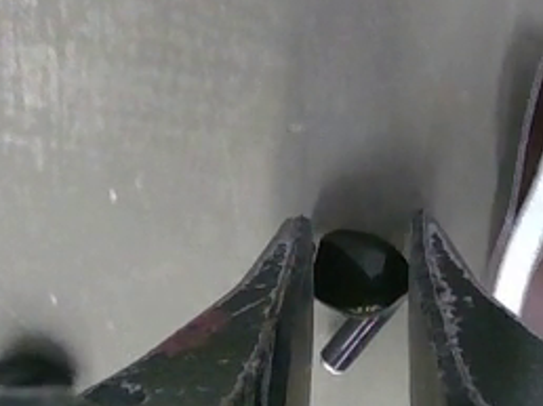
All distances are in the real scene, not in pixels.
> Please compute the straight-line distance between point (62,22) and point (476,381). Reply in plain English.
Straight-line distance, point (62,22) to point (476,381): 10.2 centimetres.
> camera to point (476,381) distance pls
Reply in plain English.
Along the camera's viewing axis, point (476,381) is 7.9 centimetres out.
> Tell me the distance between the camera and point (222,118). Reply in plain English.
Relative to the camera, point (222,118) sits at a depth of 15.1 centimetres.
